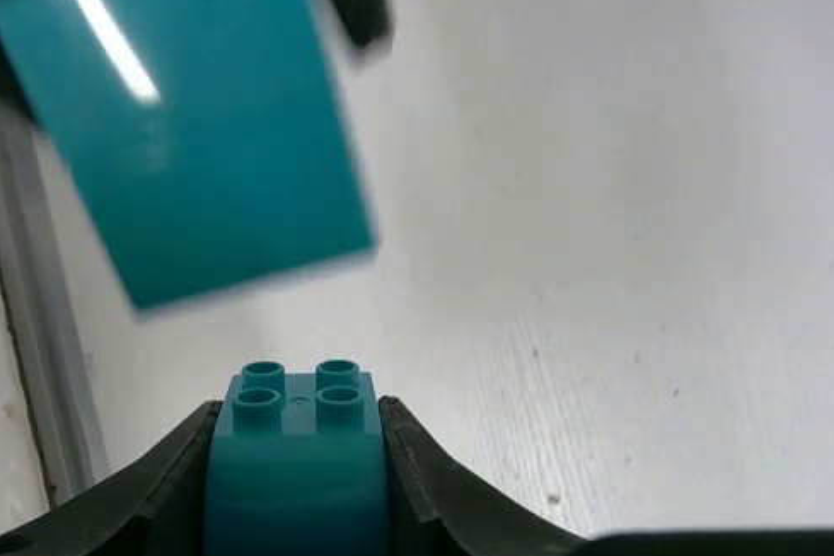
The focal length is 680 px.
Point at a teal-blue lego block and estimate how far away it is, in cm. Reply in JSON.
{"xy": [174, 75], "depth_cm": 7.1}
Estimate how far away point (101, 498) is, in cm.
9.1
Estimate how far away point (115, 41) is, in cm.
6.9
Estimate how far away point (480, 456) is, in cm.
32.4
